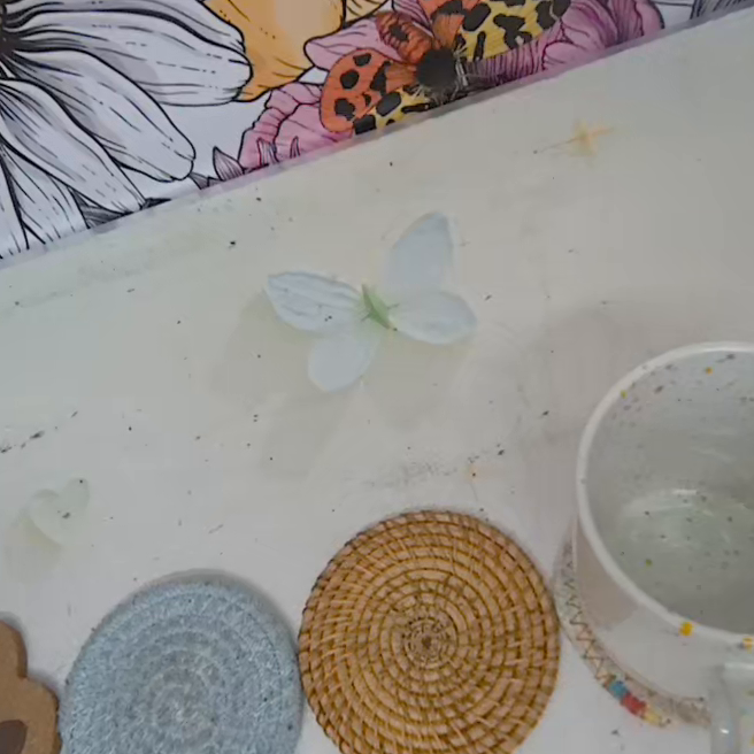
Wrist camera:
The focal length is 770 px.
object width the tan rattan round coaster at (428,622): 104 millimetres
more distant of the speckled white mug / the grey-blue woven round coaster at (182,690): the grey-blue woven round coaster
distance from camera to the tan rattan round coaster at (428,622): 321 millimetres
